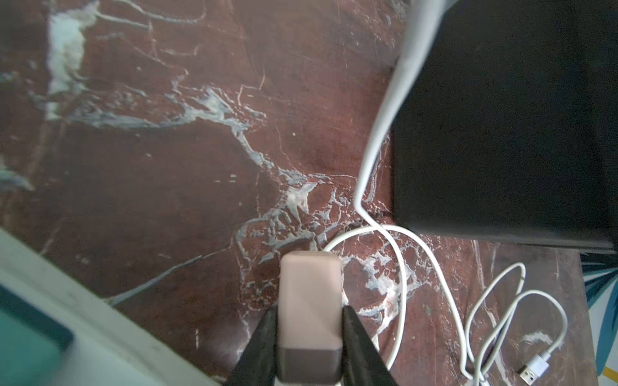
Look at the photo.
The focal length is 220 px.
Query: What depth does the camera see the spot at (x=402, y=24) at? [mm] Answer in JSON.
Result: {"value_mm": 208}
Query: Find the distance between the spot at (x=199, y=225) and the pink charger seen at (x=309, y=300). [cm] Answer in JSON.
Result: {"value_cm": 6.3}
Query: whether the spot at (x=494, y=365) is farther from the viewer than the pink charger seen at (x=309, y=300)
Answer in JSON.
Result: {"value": true}
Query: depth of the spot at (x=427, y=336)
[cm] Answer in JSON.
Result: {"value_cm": 17.1}
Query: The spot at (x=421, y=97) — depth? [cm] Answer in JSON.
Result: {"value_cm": 15.3}
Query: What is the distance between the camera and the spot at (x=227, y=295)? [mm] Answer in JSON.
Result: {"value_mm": 108}
